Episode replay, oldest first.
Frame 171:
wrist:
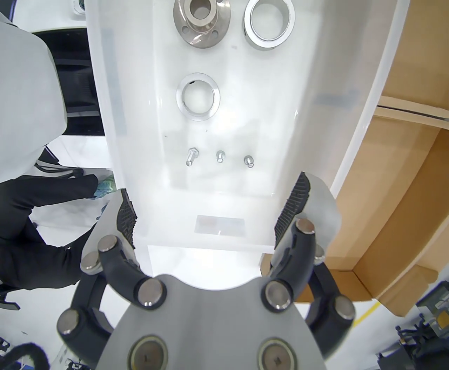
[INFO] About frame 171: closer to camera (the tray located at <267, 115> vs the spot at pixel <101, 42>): The spot at pixel <101, 42>.
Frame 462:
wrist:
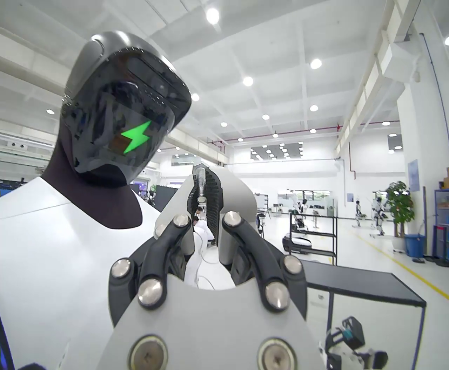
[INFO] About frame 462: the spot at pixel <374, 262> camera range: 317 cm.
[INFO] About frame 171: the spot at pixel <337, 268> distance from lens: 34 cm.
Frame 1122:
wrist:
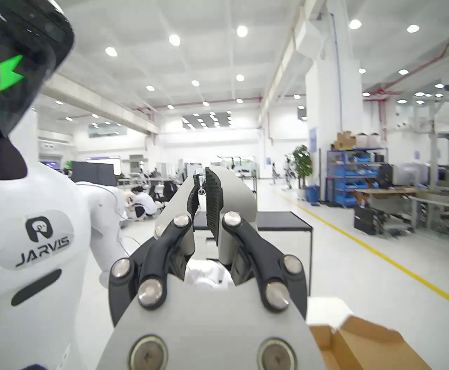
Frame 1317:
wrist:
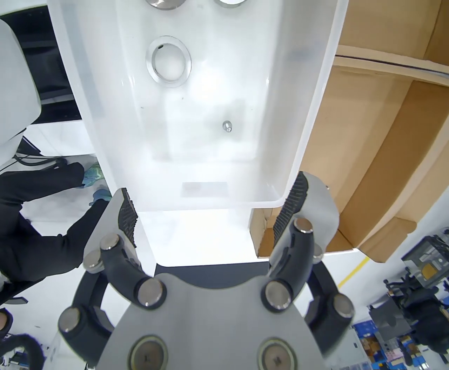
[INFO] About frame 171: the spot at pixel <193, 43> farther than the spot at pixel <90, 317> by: 11 cm.
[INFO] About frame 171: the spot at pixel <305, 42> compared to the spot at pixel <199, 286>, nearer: The spot at pixel <305, 42>.
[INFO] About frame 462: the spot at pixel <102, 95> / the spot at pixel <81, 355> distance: 29 cm.
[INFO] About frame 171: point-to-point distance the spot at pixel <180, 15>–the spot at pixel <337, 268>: 49 cm.
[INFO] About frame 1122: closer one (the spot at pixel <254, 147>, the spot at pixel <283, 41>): The spot at pixel <283, 41>.
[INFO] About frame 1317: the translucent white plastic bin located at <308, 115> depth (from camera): 14 cm.
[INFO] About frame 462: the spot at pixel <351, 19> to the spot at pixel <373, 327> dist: 471 cm.
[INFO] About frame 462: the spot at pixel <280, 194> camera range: 688 cm.
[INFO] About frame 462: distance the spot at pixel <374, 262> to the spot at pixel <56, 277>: 483 cm.
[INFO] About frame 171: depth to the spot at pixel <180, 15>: 15 cm.
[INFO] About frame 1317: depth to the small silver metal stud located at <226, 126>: 23 cm.
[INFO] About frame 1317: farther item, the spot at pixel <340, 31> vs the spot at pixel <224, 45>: The spot at pixel <224, 45>.
